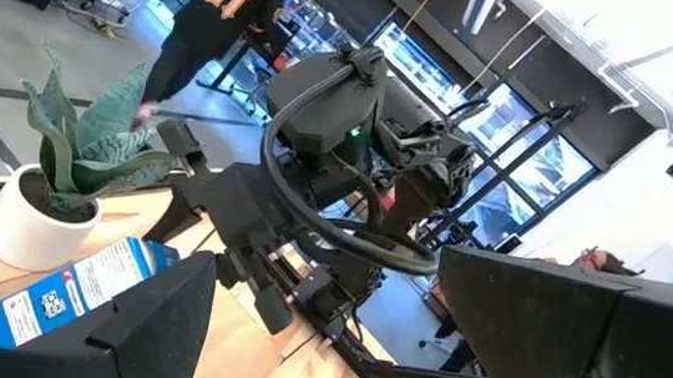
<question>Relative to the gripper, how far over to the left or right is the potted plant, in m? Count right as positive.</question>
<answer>-0.201</answer>
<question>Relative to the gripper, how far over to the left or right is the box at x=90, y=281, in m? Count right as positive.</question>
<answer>-0.151</answer>
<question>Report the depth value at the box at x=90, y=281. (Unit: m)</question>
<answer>0.284</answer>
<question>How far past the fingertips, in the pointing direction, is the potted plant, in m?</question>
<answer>0.313</answer>
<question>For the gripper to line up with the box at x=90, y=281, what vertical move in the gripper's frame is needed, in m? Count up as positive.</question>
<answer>-0.097</answer>
